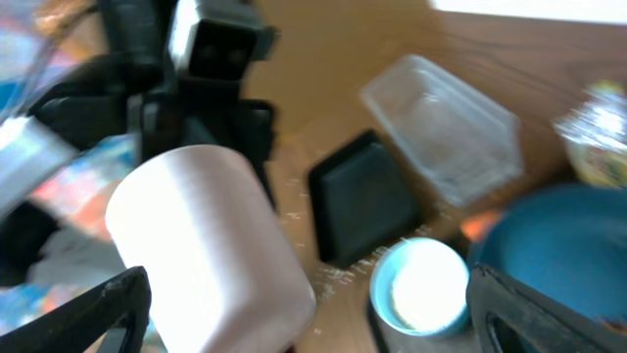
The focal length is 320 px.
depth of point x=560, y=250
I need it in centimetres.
35.2 centimetres

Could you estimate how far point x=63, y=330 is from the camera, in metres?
0.064 metres

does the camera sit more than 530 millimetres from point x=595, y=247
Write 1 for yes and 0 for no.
0

